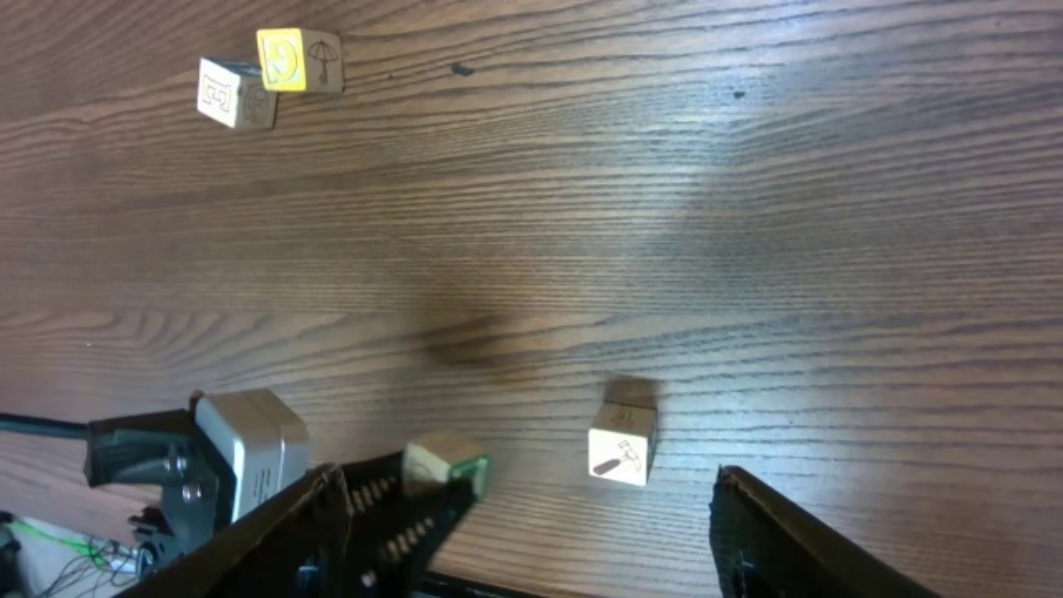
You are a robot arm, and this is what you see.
If a strip of tape covers one side edge of the picture far enough to hide the hammer block at (x=622, y=434) but not the hammer-marked block at (x=301, y=52), which edge is it on: left or right?
Answer: right
If the gripper drifted off the hammer-marked block at (x=301, y=52) and ended up over the hammer block at (x=622, y=434), which way did it drift, left or right?
Answer: right
If someone viewed this photo upside down, would the hammer block at (x=622, y=434) look higher than the hammer-marked block at (x=301, y=52) to them?
Answer: yes
